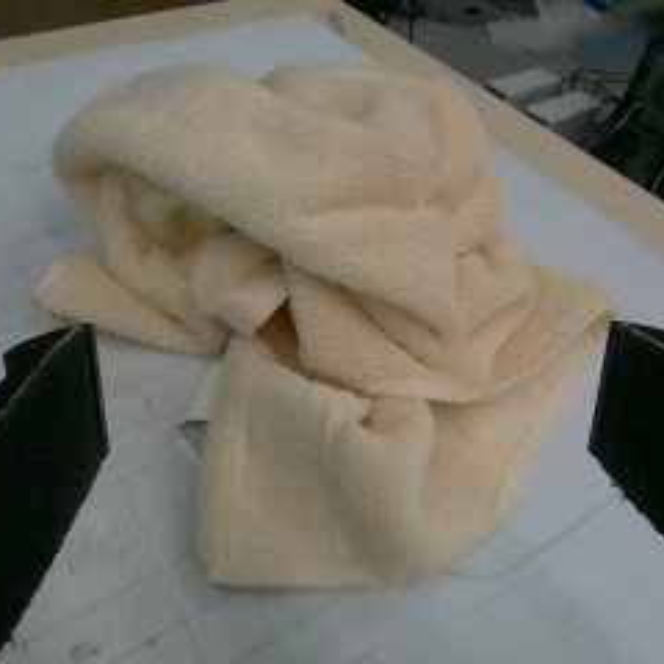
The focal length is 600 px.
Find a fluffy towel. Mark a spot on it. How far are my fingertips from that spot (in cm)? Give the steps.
Where the fingertips would meet: at (331, 366), depth ≈ 11.2 cm
Fluffy towel: at (286, 195), depth ≈ 20.6 cm
Ahead = object depth - fingertip depth = 20.6 - 11.2 = 9.4 cm
Right of the fingertips ≈ -0.8 cm
Down from the fingertips ≈ -5.3 cm
Straight-line distance = √(ahead² + right² + down²) = √(9.4² + (-0.8)² + (-5.3)²) = 10.8 cm
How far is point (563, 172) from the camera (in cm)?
39.3
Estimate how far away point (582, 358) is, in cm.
27.9
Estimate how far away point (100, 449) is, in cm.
9.9
